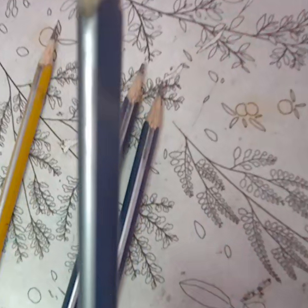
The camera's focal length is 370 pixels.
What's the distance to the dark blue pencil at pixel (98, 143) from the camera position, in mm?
63 millimetres
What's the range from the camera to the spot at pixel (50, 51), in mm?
164 millimetres
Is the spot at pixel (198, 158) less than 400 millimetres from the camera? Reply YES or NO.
YES
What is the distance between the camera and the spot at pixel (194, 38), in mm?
168 millimetres
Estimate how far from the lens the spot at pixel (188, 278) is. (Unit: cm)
14.9 centimetres
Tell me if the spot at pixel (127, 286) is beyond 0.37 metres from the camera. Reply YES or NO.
NO
